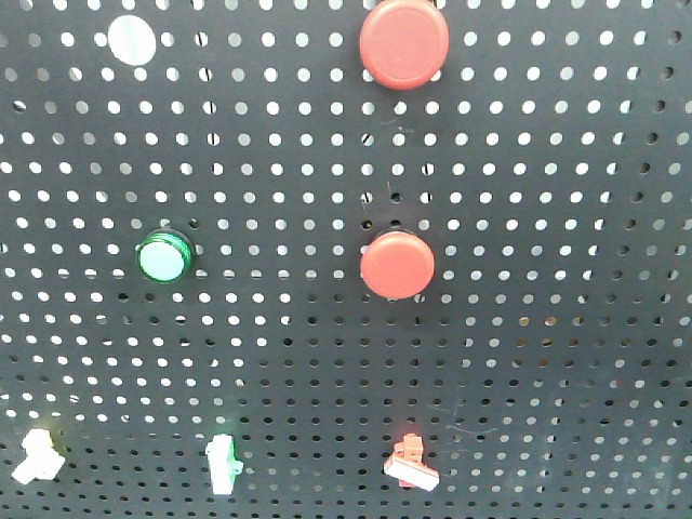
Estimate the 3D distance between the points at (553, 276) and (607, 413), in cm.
11.5
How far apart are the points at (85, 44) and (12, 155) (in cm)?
7.4
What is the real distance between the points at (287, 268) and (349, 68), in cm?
11.4
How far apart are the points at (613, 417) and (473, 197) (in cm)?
18.9
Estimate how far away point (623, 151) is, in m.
0.273
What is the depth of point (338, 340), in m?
0.326
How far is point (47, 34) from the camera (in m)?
0.251
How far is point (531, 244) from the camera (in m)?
0.297
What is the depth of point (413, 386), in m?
0.342
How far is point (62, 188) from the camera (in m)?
0.286
